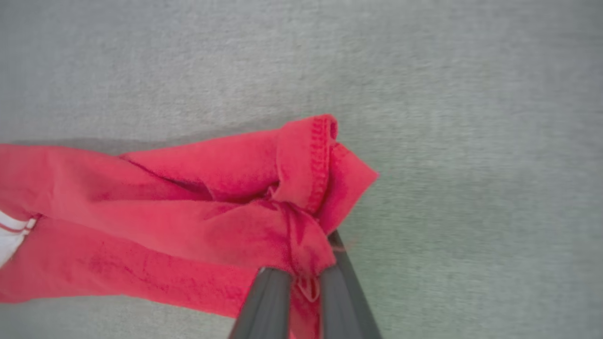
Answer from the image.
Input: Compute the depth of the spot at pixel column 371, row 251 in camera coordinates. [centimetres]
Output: 15.1
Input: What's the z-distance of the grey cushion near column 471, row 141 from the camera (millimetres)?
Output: 148
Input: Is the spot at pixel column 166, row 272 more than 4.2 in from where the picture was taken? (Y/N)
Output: Y
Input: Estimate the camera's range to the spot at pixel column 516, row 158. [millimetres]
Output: 143
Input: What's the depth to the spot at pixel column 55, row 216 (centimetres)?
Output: 18.2
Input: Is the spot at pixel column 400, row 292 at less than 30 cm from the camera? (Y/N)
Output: Y
